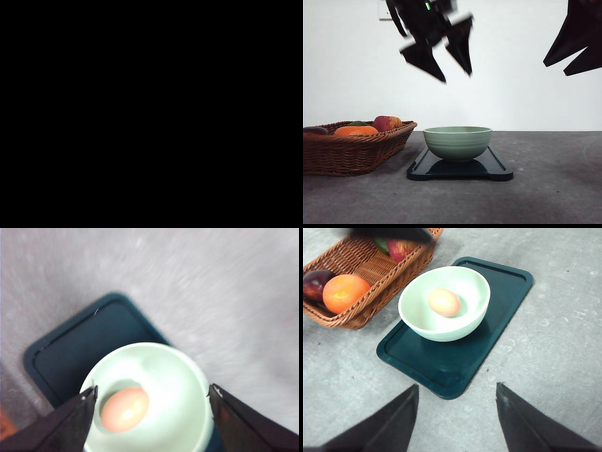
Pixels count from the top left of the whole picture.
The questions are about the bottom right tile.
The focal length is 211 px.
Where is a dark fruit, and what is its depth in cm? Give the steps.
Location: (316, 283)
Opposite edges: (309, 298), (321, 269)
Span in pixels = √((321 - 309)² + (298 - 269)²) = 31 px
Physical span ≈ 5.5 cm
Distance = focal length · physical span / span in pixels = 211 · 5.5 / 31 = 37.4 cm
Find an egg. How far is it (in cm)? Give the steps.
Location: (443, 301)
Opposite edges: (437, 314), (450, 291)
Span in pixels = √((450 - 437)² + (314 - 291)²) = 26 px
Physical span ≈ 4.1 cm
Distance = focal length · physical span / span in pixels = 211 · 4.1 / 26 = 33.3 cm
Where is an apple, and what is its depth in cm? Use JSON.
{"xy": [406, 247], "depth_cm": 39.2}
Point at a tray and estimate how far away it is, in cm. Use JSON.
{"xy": [501, 297], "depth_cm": 36.4}
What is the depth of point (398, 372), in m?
0.32
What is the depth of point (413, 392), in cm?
11.2
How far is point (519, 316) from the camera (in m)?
0.34
